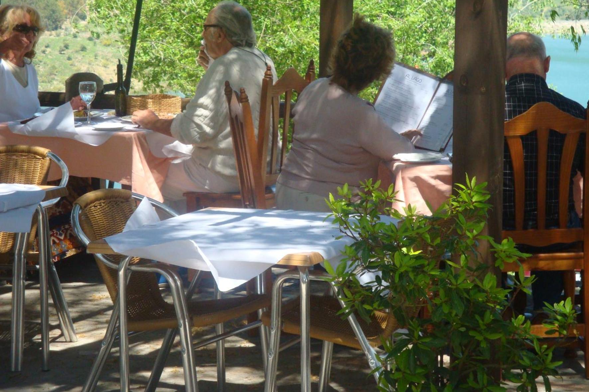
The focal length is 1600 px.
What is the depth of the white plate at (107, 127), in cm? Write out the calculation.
Opposite edges: (93, 126), (125, 126)
True size ~ 16.2 cm
Apparent size = 125 - 93 = 32 px
Distance = focal length * true size / apparent size = 1600 * 16.2 / 32 = 810.0 cm
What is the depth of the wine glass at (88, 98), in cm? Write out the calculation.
Opposite edges: (88, 81), (88, 123)
True size ~ 21.3 cm
Apparent size = 123 - 81 = 42 px
Distance = focal length * true size / apparent size = 1600 * 21.3 / 42 = 811.4 cm
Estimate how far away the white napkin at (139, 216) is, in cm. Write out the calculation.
Opposite edges: (122, 231), (158, 215)
True size ~ 11.6 cm
Apparent size = sqrt((158 - 122)**2 + (231 - 215)**2) = 39 px
Distance = focal length * true size / apparent size = 1600 * 11.6 / 39 = 475.9 cm
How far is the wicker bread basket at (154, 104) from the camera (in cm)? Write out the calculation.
Opposite edges: (126, 106), (182, 106)
True size ~ 29.9 cm
Apparent size = 182 - 126 = 56 px
Distance = focal length * true size / apparent size = 1600 * 29.9 / 56 = 854.3 cm
